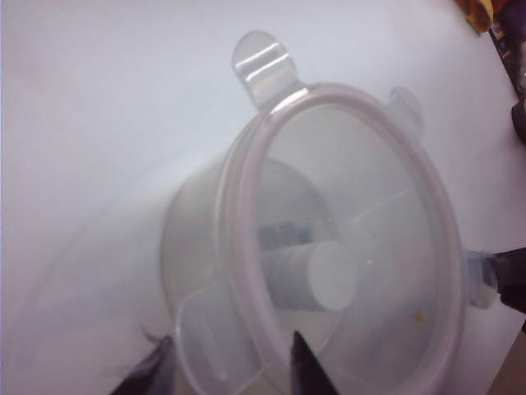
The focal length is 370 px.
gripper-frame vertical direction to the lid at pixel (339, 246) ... Down.
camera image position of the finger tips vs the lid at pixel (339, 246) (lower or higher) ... Lower.
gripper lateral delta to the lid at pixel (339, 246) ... 4.2 centimeters right.
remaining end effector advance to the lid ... 8.3 centimeters.
